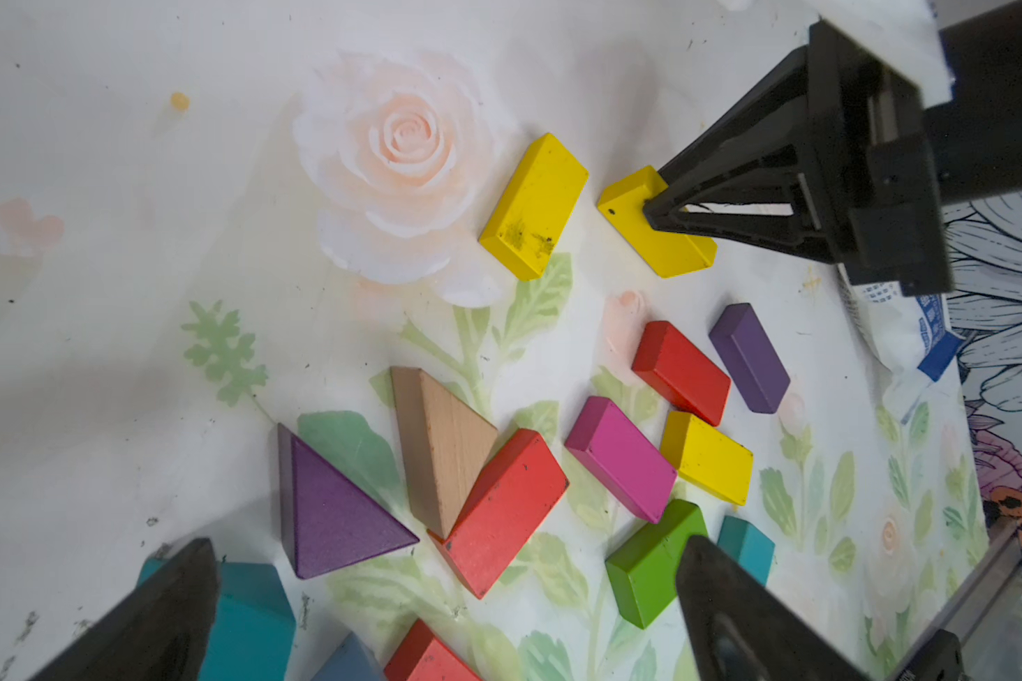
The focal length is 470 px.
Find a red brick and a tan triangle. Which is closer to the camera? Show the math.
Red brick: pixel (671, 365), depth: about 25.2 cm
Tan triangle: pixel (447, 438), depth: about 17.0 cm
Compare the depths: 17.0 < 25.2
Answer: tan triangle
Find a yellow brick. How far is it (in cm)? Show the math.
Pixel: (540, 197)
Edges: (505, 267), (566, 149)
Span in the image = sqrt((566 - 505)^2 + (267 - 149)^2) = 133 px
True span: about 6.3 cm
Depth = focal length * true span / span in the image = 470 * 6.3 / 133 = 22.3 cm
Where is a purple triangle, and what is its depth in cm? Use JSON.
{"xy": [340, 528], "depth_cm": 14.9}
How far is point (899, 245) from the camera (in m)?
0.163
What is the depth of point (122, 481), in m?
0.148
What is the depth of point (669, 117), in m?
0.292
